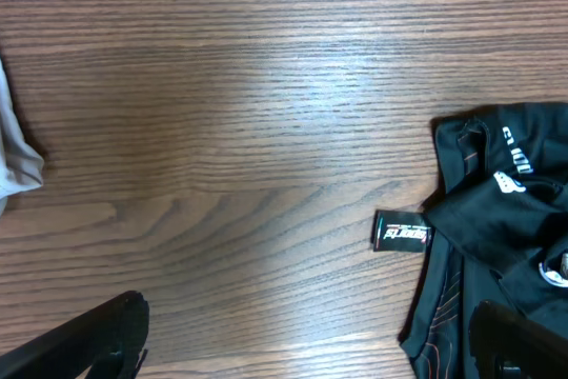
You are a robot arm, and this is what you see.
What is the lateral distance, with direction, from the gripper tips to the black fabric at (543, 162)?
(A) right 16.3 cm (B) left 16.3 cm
A

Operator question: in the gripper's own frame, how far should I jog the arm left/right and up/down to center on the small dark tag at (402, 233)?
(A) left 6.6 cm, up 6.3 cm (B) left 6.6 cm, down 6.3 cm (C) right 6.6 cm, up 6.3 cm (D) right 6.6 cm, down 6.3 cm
D

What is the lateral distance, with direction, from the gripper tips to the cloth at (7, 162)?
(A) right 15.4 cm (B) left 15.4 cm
B

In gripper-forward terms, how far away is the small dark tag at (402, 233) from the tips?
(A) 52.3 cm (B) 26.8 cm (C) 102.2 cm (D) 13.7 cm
D

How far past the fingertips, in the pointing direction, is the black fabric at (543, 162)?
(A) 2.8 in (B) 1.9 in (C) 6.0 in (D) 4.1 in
C

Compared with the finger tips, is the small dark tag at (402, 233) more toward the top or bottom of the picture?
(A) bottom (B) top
B

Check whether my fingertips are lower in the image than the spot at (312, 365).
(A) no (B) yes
A

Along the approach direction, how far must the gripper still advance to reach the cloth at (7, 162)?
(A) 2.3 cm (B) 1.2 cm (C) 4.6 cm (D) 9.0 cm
D

